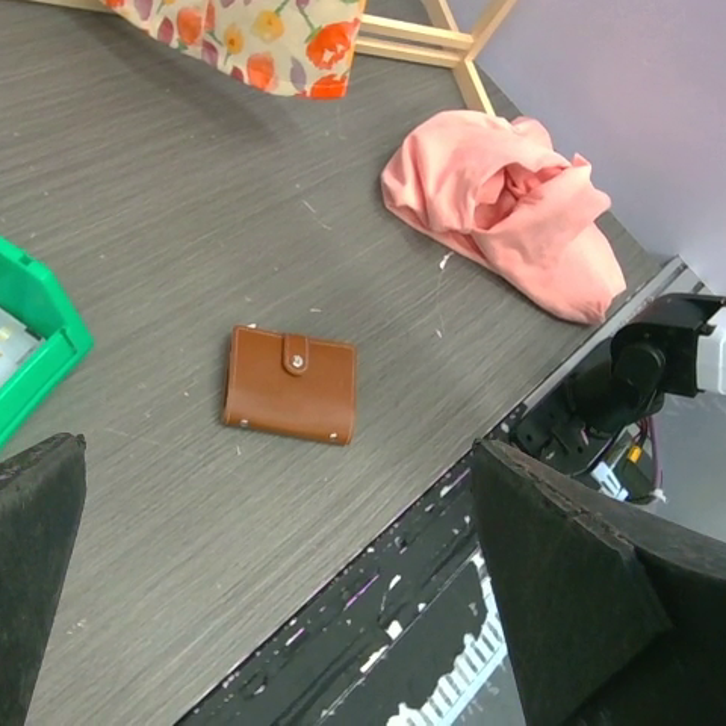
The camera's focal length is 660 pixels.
Which direction and how far sideways to align the fingertips with the brown leather cover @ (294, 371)?
right by 0.3 inches
How far in front of the end effector tip, along its axis, is the brown leather cover?
9.6 inches
